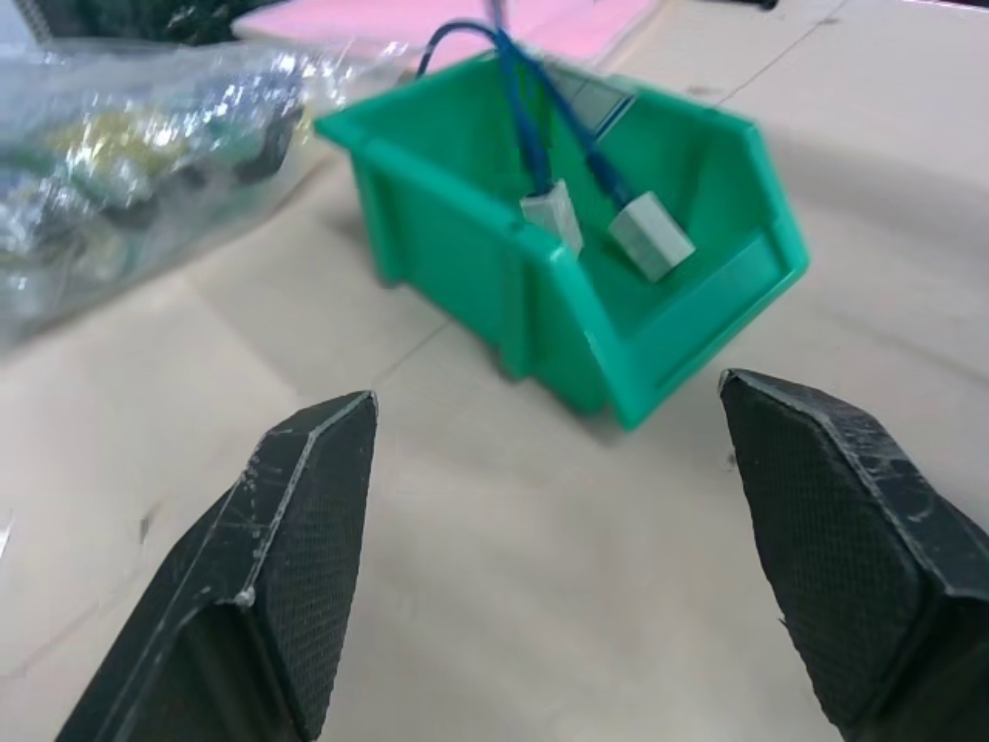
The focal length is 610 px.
<question>In the real world, how wide is the coupler?</question>
<answer>0.9 inches.</answer>
<question>real length of the coupler?</question>
<answer>1.3 inches.</answer>
<question>So how far away from us is the coupler in this picture?</question>
<answer>10.3 inches.</answer>
